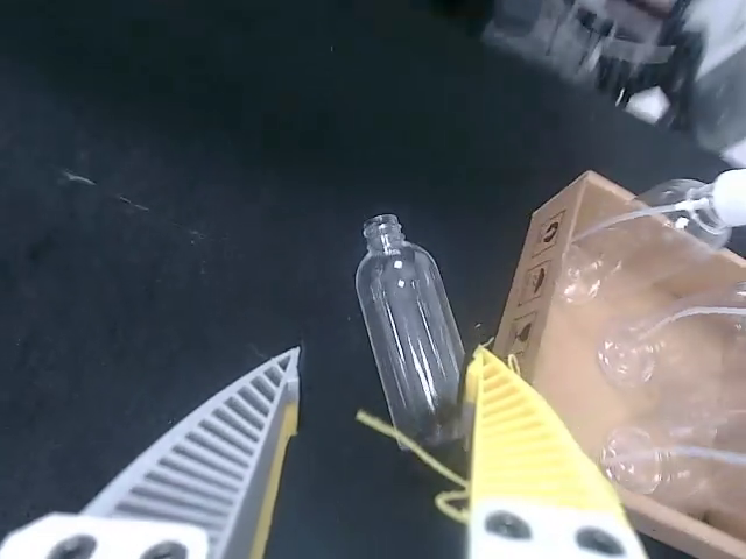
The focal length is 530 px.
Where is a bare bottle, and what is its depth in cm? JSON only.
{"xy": [408, 338], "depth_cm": 23.4}
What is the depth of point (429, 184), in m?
0.303
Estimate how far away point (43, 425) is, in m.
0.223
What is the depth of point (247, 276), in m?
0.262
